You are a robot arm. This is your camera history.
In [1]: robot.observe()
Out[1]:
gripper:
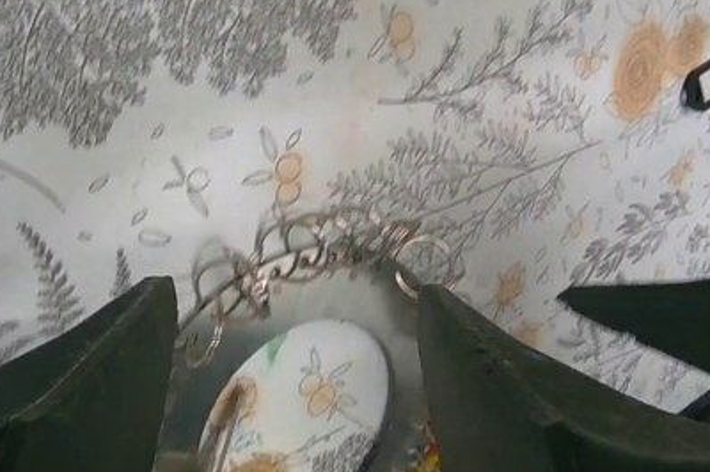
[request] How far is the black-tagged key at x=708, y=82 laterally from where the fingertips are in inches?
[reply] right 8.2
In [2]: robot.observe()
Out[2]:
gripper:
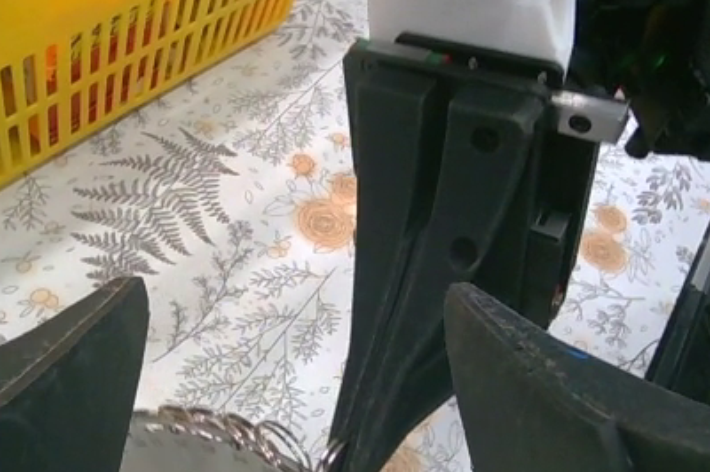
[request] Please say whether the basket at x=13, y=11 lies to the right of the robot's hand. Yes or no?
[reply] No
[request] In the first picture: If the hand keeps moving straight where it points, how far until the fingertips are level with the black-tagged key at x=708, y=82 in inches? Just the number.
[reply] 7.7
